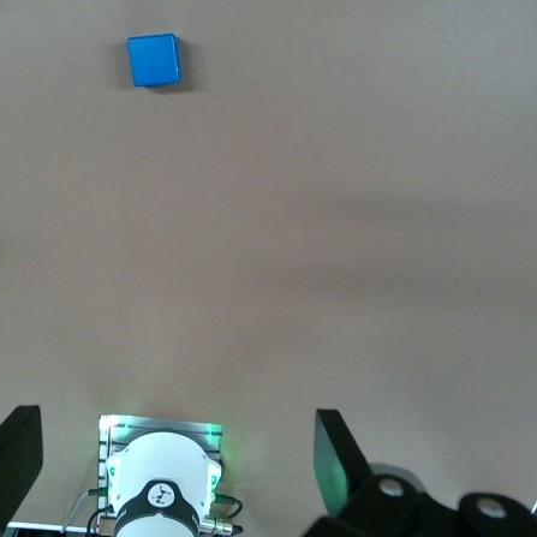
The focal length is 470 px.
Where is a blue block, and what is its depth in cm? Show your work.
Location: (154, 59)
Edges: (129, 63), (181, 58)
Apparent size = sqrt((181 - 129)^2 + (63 - 58)^2) = 52 px
Real size: about 5.5 cm
Depth = focal length * real size / apparent size = 470 * 5.5 / 52 = 49.7 cm
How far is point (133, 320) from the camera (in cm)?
66.1
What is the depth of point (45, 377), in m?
0.70
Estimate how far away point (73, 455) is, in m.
0.76
